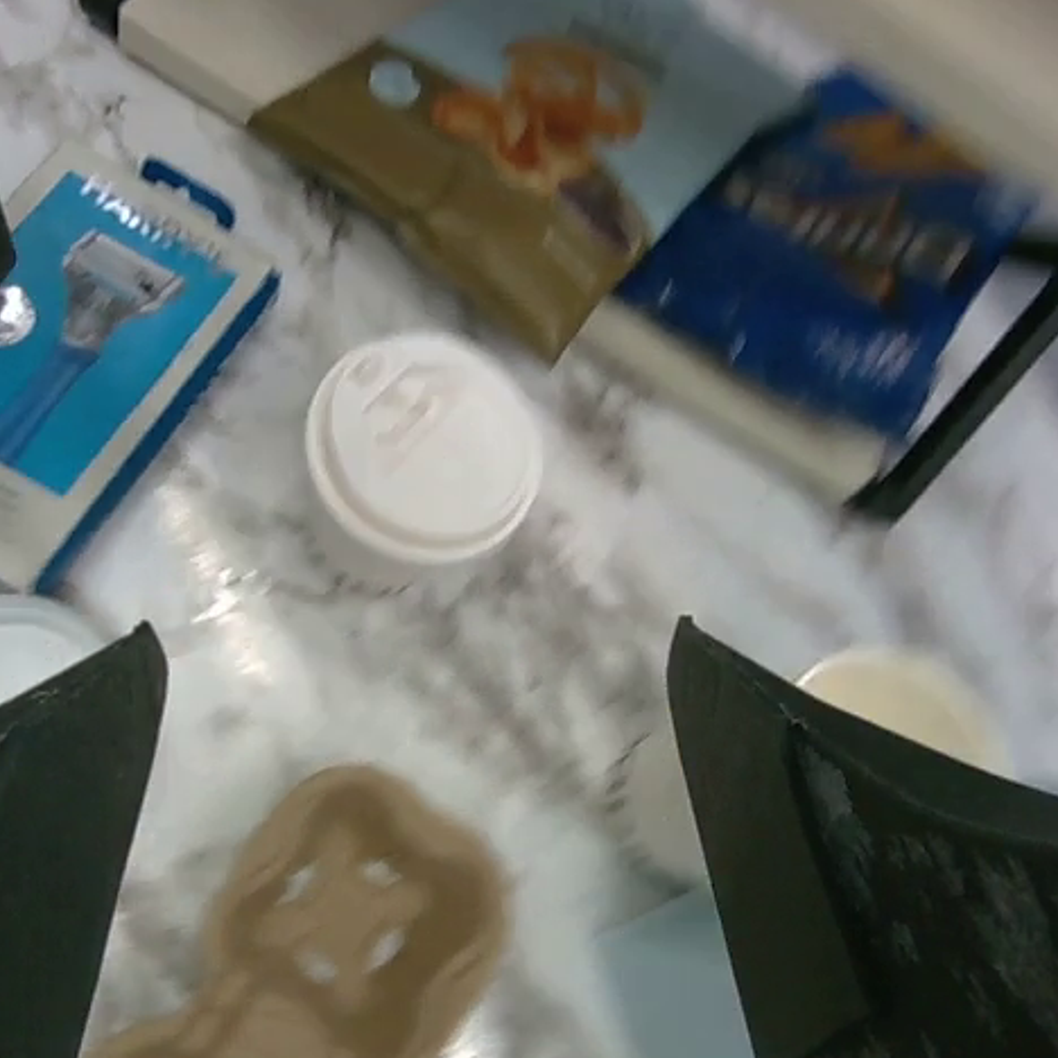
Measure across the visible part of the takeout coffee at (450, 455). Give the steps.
Real size ≈ 8.6 cm
Edges: (308, 468), (542, 447)
Size in pixels = √((542 - 308)² + (468 - 447)²) = 235 px
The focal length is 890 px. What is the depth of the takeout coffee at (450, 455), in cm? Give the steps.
Depth = focal length · real size / size in pixels = 890 · 8.6 / 235 = 32.6 cm
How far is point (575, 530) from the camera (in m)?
0.46
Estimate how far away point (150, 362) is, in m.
0.38
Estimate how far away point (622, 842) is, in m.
0.41
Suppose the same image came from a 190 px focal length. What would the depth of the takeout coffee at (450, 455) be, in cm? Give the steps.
Depth = focal length · real size / size in pixels = 190 · 8.6 / 235 = 7.0 cm
